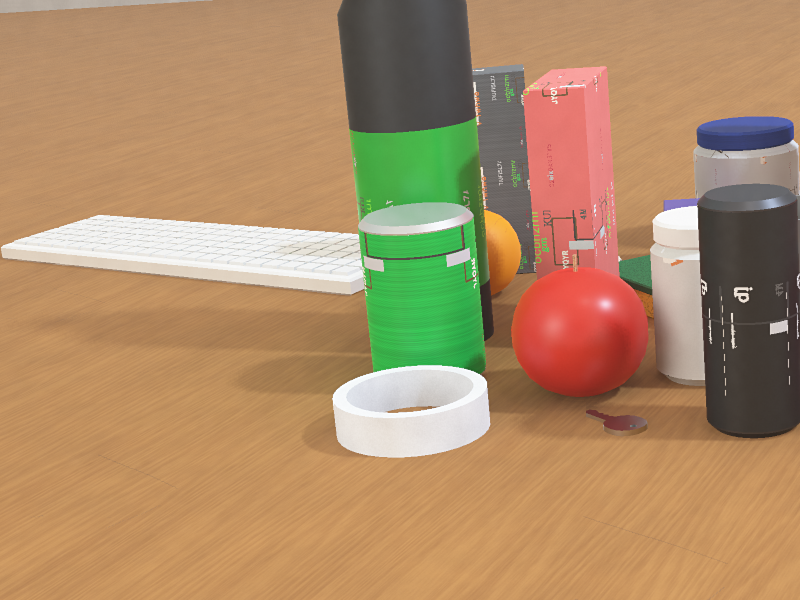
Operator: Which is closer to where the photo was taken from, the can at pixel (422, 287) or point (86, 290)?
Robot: the can at pixel (422, 287)
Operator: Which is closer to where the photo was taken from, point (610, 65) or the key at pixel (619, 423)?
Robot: the key at pixel (619, 423)
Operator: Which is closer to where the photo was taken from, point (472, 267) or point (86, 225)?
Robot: point (472, 267)
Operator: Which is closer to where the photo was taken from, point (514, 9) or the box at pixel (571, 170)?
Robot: the box at pixel (571, 170)
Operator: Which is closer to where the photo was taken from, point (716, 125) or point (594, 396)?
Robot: point (594, 396)
